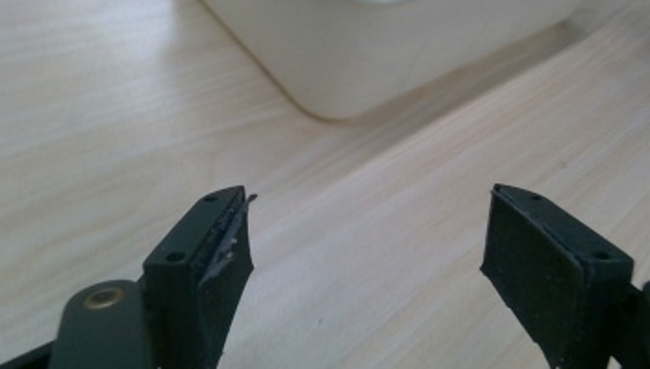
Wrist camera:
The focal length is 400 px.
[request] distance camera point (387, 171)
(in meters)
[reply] approximately 0.208 meters
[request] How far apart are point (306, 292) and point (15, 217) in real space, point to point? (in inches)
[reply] approximately 4.7 inches
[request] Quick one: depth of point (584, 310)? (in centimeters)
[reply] approximately 6.8 centimeters
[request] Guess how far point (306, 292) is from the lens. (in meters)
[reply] approximately 0.164 meters
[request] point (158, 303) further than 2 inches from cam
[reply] yes
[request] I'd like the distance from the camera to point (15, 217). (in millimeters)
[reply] approximately 159 millimeters
